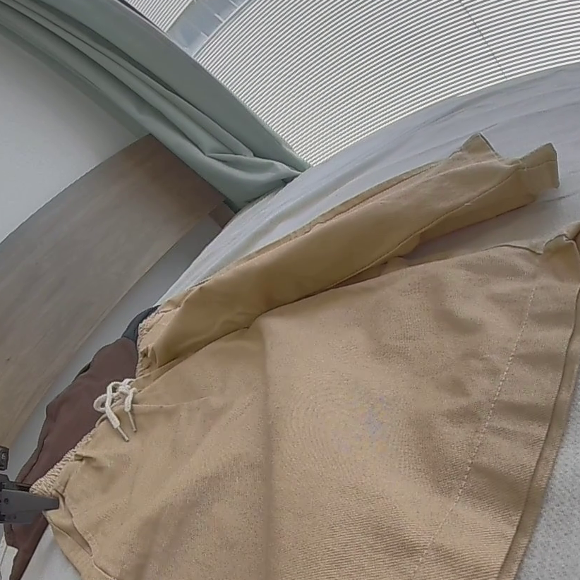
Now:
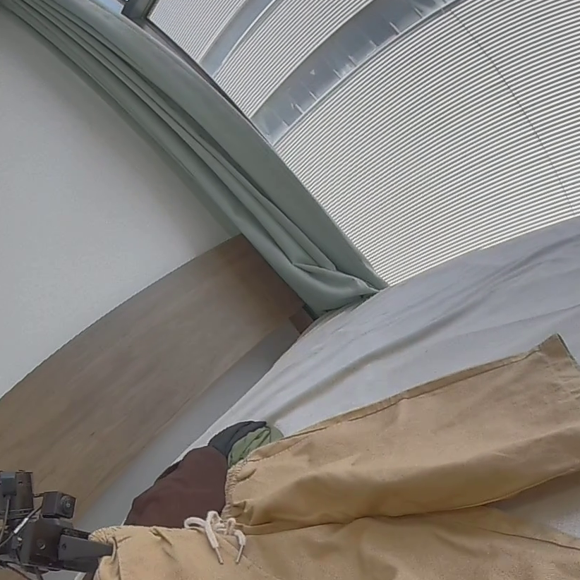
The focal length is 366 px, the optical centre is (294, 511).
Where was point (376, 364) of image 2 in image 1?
[287, 221]
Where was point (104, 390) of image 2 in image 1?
[15, 312]
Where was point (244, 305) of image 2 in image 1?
[158, 205]
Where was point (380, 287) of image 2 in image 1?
[303, 169]
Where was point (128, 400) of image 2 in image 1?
[41, 318]
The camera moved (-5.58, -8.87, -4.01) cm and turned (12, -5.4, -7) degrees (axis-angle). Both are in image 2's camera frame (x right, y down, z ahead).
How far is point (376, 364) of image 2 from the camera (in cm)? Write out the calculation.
Match in image 1: (287, 221)
Lens distortion: too large to triangulate
Depth ≈ 62.5 cm
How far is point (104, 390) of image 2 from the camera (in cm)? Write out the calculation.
Match in image 1: (15, 312)
Lens distortion: too large to triangulate
Depth ≈ 97.8 cm
